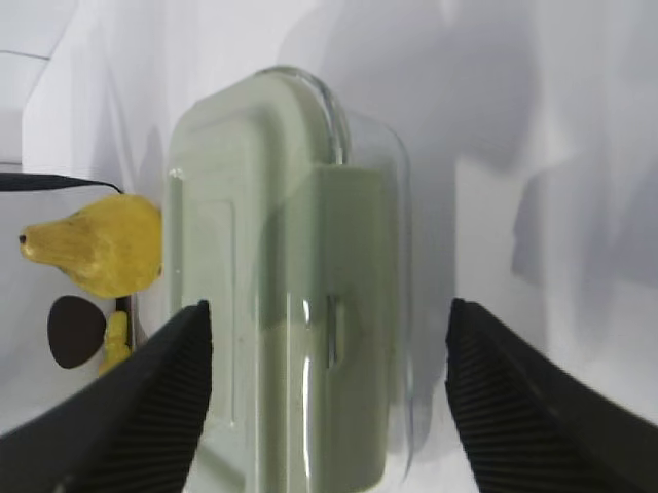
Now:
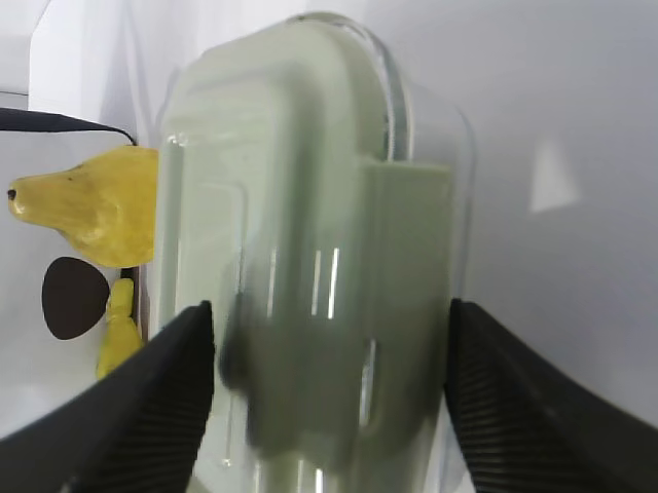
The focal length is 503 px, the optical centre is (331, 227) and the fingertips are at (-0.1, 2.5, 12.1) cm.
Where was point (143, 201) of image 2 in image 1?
[131, 237]
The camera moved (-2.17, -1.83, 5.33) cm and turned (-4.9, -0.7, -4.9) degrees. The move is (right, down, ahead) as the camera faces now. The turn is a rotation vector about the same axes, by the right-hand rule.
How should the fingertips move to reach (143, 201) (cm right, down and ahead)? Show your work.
Same point in image 1: (131, 237)
Lens distortion: small
Corrected for the turn = (131, 237) rotated by (4.9, 0.7, 4.9) degrees = (139, 177)
Parallax in y = 177 - 201 = -24 px
Pixels from centre = 177 - 227 = -50 px
Depth = (focal length · move down - pixels from centre · move ahead) / parallax = (503 · (-1.83) - (-50) · 5.33) / (-24) = (-920.49 - (-266.5)) / (-24) = -653.99 / (-24) = 27.2 cm
Right of the camera = (x - centre x) · depth / focal length = (143 - 331) · 27.2 / 503 = -10.2 cm
Down from the camera = (y - centre y) · depth / focal length = (201 - 227) · 27.2 / 503 = -1.4 cm
Offset = (right, down, depth) - fingertips = (-10.2, -1.4, 27.2) - (-0.1, 2.5, 12.1) = (-10.1, -3.9, 15.1) cm
Is that point where the fingertips would close? no
